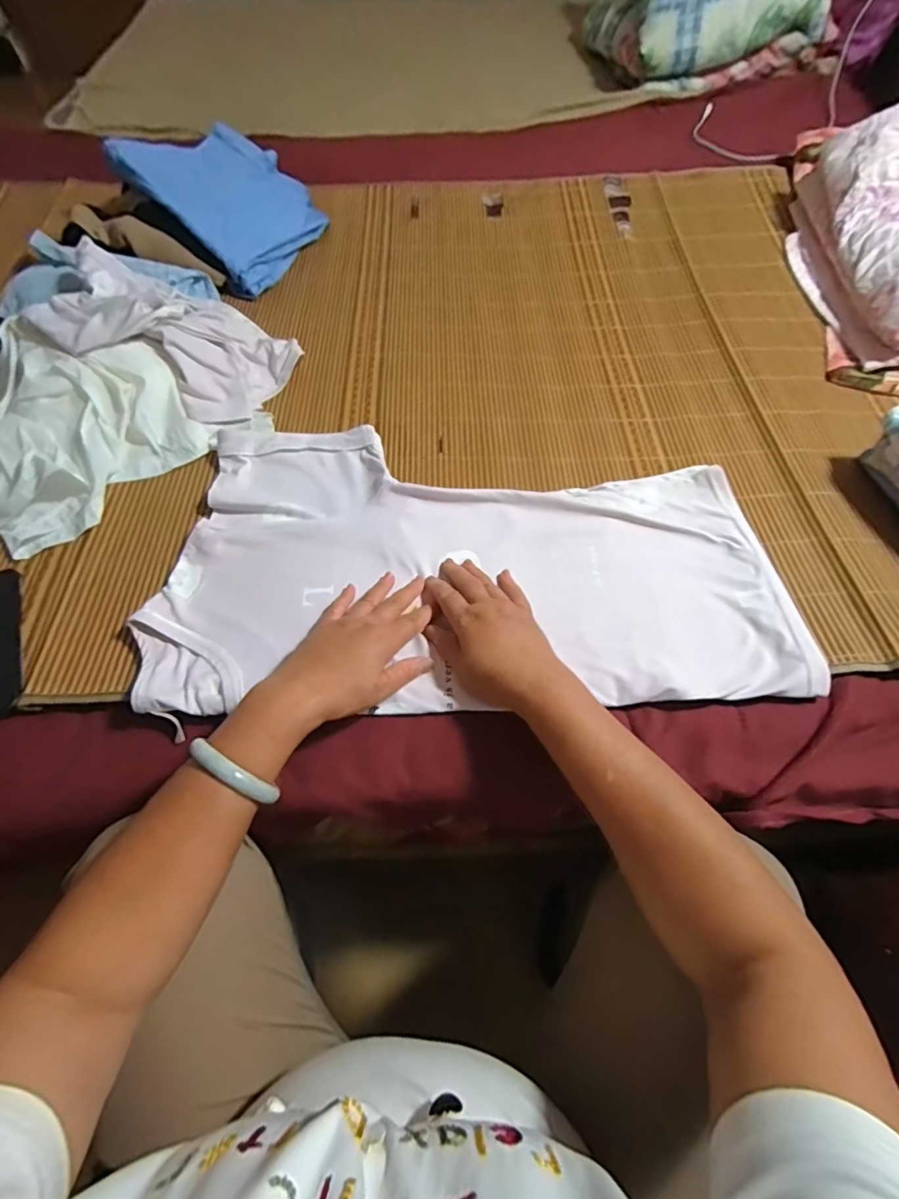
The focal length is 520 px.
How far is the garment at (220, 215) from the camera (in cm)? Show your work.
Edge pixels: (106, 139), (261, 294)
Real size ≈ 35.6 cm
Size in the image = √((261 − 106)² + (294 − 139)²) = 219 px
Depth = focal length × real size ÷ size in the image = 520 × 35.6 ÷ 219 = 84.5 cm
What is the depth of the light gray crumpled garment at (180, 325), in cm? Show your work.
Edge pixels: (61, 251), (292, 373)
Real size ≈ 33.3 cm
Size in the image = √((292 − 61)² + (373 − 251)²) = 261 px
Depth = focal length × real size ÷ size in the image = 520 × 33.3 ÷ 261 = 66.3 cm
